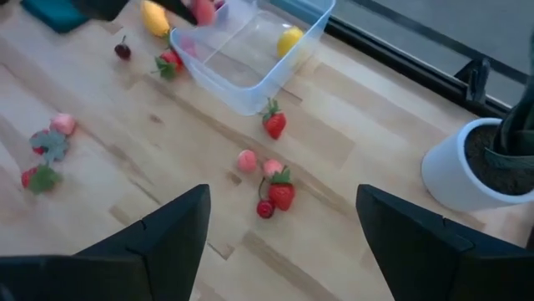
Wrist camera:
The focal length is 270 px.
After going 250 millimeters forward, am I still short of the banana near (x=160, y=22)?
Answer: yes
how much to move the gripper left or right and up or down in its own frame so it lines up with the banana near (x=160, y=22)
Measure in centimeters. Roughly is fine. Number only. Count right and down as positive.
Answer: -18, -9
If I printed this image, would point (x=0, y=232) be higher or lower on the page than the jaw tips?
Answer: lower
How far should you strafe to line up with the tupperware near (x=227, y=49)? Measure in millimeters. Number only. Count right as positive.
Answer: -74
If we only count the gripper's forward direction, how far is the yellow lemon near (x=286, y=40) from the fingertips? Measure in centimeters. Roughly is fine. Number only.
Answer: 32
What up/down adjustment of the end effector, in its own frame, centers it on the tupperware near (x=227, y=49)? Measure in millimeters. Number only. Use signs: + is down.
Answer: -54
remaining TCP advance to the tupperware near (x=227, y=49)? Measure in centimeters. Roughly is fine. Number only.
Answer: 35
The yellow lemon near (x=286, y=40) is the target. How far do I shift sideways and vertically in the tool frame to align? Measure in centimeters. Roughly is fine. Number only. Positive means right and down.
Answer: 2, -7
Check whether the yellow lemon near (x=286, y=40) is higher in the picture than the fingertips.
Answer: yes
